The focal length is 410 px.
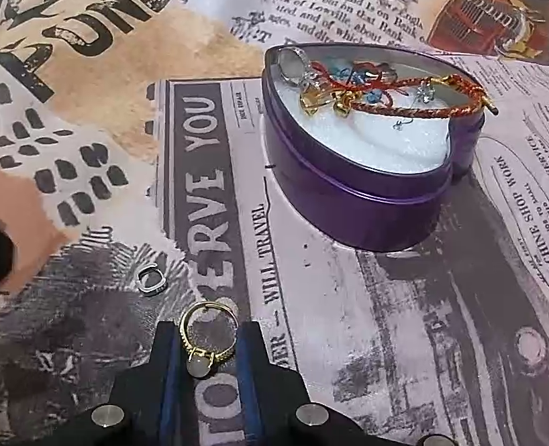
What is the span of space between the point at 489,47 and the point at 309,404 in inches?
11.47

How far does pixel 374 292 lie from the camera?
13.3 cm

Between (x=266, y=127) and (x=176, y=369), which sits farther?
(x=266, y=127)

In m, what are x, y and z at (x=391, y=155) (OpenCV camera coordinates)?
(0.039, -0.022, 0.132)

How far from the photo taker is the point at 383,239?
0.461 ft

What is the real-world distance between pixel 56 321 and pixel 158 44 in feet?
0.54

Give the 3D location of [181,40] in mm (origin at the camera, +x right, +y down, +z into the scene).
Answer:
(-50, -105, 216)

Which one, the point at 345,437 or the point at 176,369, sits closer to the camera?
the point at 345,437

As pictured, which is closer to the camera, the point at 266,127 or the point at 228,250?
the point at 228,250

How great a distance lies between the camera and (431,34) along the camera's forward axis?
0.823 ft

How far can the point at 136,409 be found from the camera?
0.08 meters

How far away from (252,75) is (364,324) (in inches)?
5.91

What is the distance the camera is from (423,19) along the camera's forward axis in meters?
0.25

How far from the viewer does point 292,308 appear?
5.09 inches

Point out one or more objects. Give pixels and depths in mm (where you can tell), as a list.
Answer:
- red braided bracelet [423, 102]
- small silver ring [153, 278]
- purple heart-shaped tin [376, 188]: 127 mm
- gold ring [207, 335]

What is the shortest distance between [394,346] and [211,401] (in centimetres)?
5.7

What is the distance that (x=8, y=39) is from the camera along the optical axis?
0.623 ft

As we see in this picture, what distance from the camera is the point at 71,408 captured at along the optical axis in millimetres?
97
